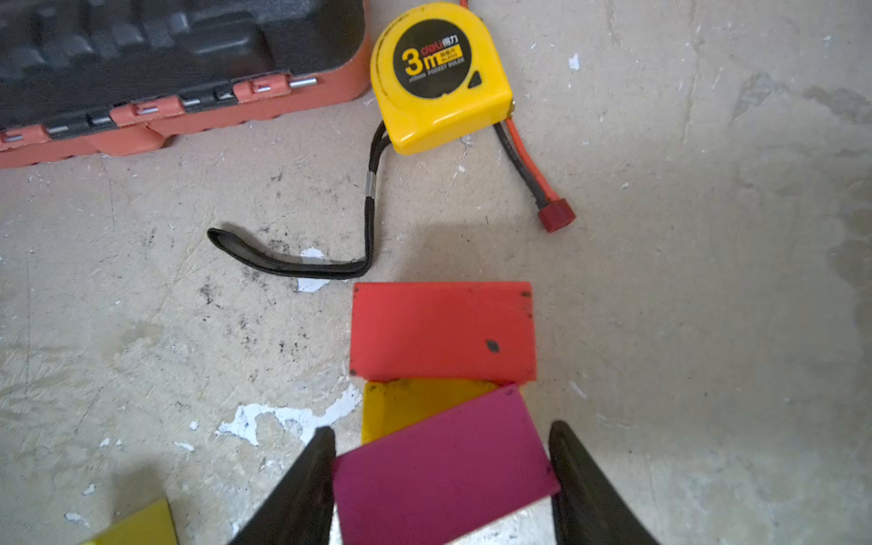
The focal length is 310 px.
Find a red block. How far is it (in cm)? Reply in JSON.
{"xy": [443, 330], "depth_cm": 9.8}
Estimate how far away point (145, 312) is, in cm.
15.7
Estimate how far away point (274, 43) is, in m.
0.12
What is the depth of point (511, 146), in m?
0.15
